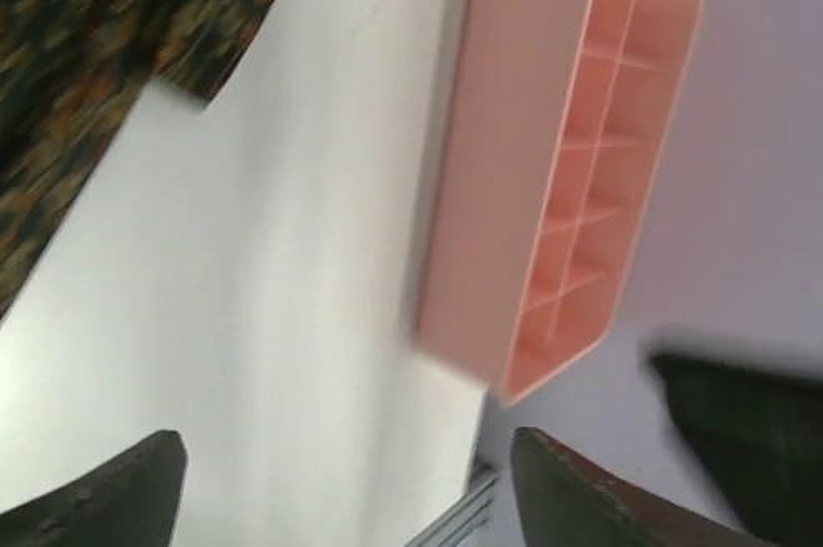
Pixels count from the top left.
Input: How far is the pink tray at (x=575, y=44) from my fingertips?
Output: The gap is 0.315 m.
